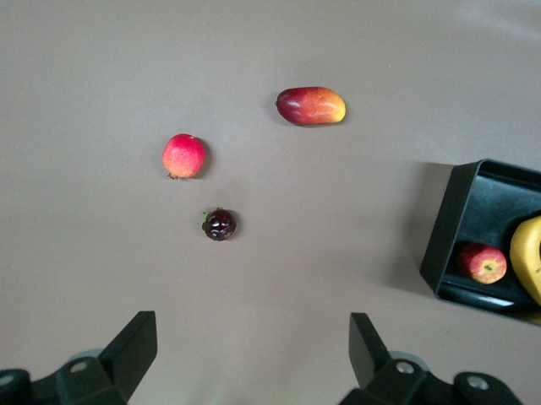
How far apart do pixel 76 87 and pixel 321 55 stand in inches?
18.96

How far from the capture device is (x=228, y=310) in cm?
68.0

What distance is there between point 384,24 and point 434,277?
1.498ft

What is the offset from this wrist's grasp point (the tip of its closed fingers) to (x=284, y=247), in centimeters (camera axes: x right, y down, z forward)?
(3.3, 2.0, 48.8)

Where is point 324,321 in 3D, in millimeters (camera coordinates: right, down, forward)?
(104, 235, 666)

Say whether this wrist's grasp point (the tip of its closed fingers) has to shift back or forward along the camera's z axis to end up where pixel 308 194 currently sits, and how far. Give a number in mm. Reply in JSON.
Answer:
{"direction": "forward", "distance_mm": 470}

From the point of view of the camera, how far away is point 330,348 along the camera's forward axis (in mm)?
672

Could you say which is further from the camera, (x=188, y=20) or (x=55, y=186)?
(x=55, y=186)

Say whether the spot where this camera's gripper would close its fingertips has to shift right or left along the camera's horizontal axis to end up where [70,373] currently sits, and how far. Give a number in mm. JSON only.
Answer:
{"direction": "left", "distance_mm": 53}

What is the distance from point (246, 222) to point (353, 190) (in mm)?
218

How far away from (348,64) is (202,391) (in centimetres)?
73.5

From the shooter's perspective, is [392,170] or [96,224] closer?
[392,170]

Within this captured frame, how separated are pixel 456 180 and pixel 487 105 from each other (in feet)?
0.497

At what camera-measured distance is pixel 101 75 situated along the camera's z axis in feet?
2.081

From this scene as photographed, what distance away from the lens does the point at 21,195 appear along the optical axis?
680 millimetres

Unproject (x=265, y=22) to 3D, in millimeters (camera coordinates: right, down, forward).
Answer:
(-14, -339, 599)

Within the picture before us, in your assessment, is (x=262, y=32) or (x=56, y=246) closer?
(x=262, y=32)

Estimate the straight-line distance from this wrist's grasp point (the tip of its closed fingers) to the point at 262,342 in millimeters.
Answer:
564

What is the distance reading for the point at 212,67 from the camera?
2.021ft

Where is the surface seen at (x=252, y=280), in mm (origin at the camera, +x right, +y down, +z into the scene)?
(-42, 151, 666)

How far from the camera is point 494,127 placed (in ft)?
1.945

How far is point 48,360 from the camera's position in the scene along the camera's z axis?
0.729 meters

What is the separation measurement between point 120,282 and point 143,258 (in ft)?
0.248

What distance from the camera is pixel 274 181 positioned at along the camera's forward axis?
636 millimetres

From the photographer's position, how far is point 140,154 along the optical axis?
0.649 m
